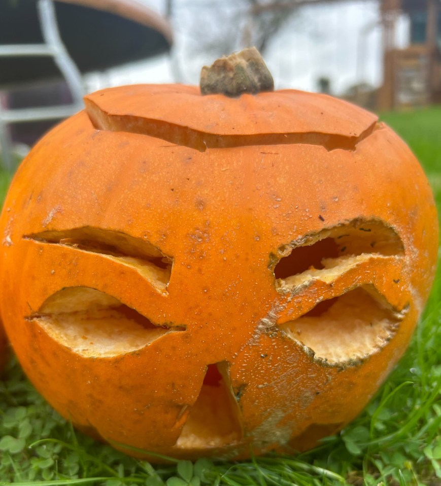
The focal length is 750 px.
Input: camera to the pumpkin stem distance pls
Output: about 45.2 centimetres
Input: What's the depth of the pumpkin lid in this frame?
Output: about 41.3 centimetres
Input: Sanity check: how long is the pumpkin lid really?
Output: about 16.2 centimetres
